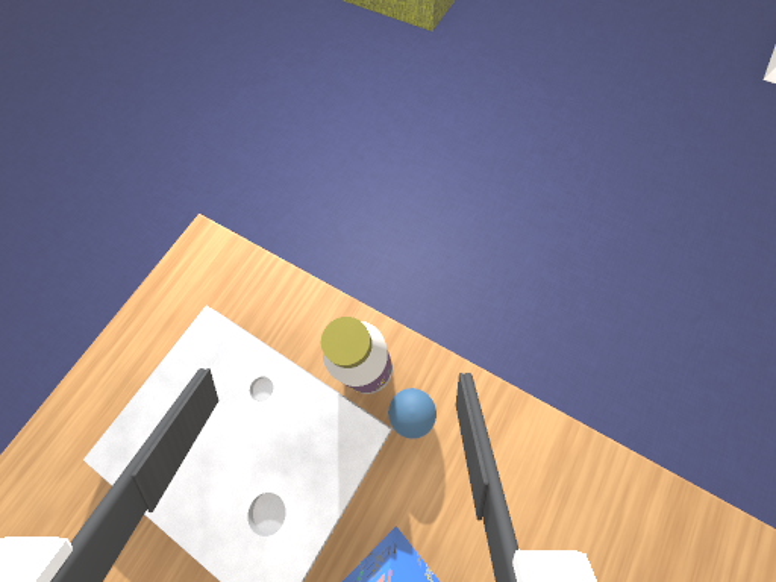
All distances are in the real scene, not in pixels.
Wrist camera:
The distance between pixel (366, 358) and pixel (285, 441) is 4.9 inches.
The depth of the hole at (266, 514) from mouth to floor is 0.4 inches.
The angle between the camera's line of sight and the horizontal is 70°.
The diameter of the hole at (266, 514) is 1.1 inches.
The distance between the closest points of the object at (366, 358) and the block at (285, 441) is 0.4 inches.
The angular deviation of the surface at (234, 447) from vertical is 90°.
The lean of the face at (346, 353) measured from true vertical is 90°.
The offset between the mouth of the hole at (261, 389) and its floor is 0.3 inches.
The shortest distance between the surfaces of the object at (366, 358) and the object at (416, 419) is 0.5 inches.
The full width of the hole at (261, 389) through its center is 0.8 inches.
